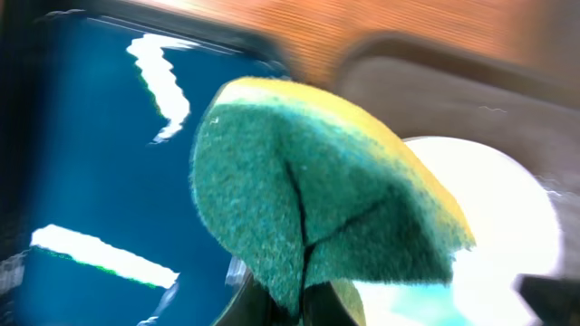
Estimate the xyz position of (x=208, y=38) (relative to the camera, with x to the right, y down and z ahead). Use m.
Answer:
(-0.059, -0.091, 0.213)

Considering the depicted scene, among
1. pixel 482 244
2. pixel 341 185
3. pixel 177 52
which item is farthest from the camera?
pixel 482 244

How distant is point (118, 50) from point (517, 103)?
0.300 meters

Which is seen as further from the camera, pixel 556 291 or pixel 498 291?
pixel 498 291

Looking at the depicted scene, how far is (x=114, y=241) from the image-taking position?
22.8 centimetres

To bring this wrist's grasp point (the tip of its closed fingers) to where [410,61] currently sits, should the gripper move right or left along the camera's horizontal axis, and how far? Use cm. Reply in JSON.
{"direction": "right", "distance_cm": 9.0}

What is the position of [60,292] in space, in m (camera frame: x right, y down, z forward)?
(-0.183, 0.103, 0.231)

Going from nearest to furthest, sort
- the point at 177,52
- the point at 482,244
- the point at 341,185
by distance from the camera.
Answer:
the point at 341,185 → the point at 177,52 → the point at 482,244

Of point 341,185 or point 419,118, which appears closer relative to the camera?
point 341,185

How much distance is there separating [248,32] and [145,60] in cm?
7.8

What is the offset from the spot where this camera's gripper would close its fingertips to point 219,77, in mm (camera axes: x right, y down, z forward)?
(-50, -97, 118)

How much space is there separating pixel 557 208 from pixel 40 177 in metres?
0.403

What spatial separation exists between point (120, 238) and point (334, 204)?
21.9cm

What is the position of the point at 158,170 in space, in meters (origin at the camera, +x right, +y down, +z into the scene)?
(-0.100, 0.005, 0.222)

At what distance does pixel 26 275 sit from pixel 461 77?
1.208 ft

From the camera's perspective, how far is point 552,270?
9.33 inches

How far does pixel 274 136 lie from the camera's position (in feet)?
0.226

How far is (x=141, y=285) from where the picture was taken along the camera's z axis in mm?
232

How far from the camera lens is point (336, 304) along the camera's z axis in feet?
0.203

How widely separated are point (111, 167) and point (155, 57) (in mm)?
88

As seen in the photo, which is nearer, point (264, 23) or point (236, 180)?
point (236, 180)

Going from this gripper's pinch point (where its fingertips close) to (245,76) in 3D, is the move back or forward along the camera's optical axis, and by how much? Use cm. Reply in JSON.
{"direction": "forward", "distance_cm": 11.9}

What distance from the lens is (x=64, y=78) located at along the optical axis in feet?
0.694

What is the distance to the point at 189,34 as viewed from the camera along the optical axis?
0.212 metres

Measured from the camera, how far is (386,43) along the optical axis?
0.713ft

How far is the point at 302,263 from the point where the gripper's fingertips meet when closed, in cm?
2.8

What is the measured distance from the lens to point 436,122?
223 mm
